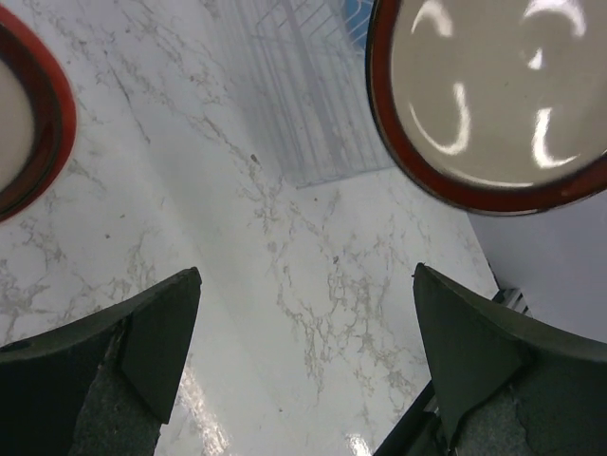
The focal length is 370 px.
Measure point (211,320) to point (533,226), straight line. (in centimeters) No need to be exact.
about 64cm
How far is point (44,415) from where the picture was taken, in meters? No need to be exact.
about 0.06m
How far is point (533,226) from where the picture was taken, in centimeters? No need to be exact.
about 71cm
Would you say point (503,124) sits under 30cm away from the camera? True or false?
true
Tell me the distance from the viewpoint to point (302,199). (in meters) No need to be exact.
about 0.47m
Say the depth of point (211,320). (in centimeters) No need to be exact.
about 37cm
